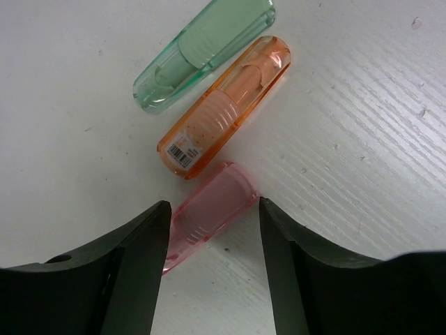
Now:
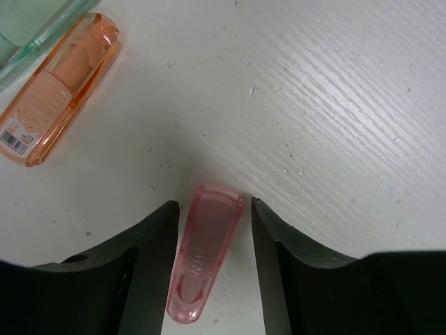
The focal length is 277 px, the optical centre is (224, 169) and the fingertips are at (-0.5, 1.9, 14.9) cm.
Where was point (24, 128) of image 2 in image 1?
[191, 143]
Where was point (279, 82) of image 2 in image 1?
out of view
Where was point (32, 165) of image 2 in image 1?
[189, 178]
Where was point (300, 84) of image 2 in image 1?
out of view
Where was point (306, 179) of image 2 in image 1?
out of view
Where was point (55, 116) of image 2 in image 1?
[222, 132]
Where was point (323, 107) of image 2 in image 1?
out of view
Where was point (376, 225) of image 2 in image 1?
out of view
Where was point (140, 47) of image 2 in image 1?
[305, 67]
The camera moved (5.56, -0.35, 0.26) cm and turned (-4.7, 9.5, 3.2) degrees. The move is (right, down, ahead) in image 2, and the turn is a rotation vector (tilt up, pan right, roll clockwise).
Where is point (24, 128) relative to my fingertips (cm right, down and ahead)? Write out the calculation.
Same point in image 1: (191, 143)
Lens distortion: small
Corrected for the turn = (191, 143) rotated by (4.7, -9.5, -3.2) degrees = (140, 122)
Shift in x = 140 - 24 = 116 px
Pixels from centre = 140 - 224 = -84 px
Depth = (focal length * move right - pixels from centre * move ahead) / shift = (277 * 5.56 - (-84) * 0.26) / 116 = (1540.12 - (-21.84)) / 116 = 1561.96 / 116 = 13.5 cm
Right of the camera = (x - centre x) * depth / focal length = (24 - 224) * 13.5 / 277 = -9.7 cm
Down from the camera = (y - centre y) * depth / focal length = (128 - 169) * 13.5 / 277 = -2.0 cm
Offset = (right, down, depth) - fingertips = (-9.7, -2.0, 13.5) - (-0.5, 1.9, 14.9) = (-9.2, -3.9, -1.4) cm
Between the fingers? no
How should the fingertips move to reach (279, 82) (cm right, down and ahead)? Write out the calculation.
Same point in image 1: out of view, so can't triangulate
Estimated depth: about 13.5 cm
Right of the camera = (x - centre x) * depth / focal length = (279 - 224) * 13.5 / 277 = 2.7 cm
Down from the camera = (y - centre y) * depth / focal length = (82 - 169) * 13.5 / 277 = -4.2 cm
Offset = (right, down, depth) - fingertips = (2.7, -4.2, 13.5) - (-0.5, 1.9, 14.9) = (3.2, -6.1, -1.4) cm
Between the fingers? no
